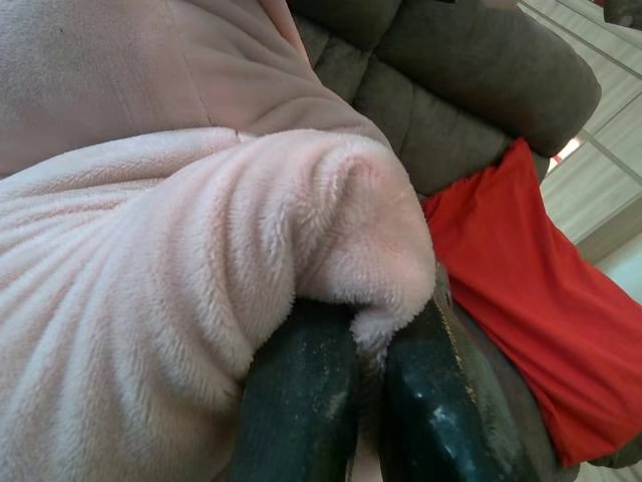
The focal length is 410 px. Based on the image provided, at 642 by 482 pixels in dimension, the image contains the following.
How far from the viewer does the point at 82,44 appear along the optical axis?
0.322ft

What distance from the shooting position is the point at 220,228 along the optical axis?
0.198 ft

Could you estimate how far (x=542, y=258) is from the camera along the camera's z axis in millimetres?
855

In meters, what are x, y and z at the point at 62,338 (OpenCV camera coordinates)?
(-0.041, 0.016, 0.063)

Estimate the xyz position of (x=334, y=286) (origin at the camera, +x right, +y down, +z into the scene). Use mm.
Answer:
(2, 7, 62)

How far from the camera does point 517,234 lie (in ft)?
2.836

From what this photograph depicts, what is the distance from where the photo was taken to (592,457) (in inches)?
28.50

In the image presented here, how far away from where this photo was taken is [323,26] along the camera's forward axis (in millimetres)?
602

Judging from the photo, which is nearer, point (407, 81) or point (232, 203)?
point (232, 203)

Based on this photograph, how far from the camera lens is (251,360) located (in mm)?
61

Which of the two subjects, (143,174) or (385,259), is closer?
(385,259)

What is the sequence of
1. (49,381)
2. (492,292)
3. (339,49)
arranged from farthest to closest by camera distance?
(492,292), (339,49), (49,381)

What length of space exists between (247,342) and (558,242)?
98.3 centimetres

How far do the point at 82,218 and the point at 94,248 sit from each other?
17 mm

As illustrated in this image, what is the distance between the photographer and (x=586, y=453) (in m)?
0.724

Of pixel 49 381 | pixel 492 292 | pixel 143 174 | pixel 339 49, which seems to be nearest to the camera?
pixel 49 381

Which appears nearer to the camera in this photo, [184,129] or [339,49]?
[184,129]

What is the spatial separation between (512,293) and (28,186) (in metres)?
0.836

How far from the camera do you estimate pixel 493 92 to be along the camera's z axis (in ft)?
2.644

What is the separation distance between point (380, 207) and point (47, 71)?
0.298 feet

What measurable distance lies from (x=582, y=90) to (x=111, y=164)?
1098 millimetres

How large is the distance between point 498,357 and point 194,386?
0.815 meters

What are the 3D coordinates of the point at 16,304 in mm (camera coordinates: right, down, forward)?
(-53, 11, 69)
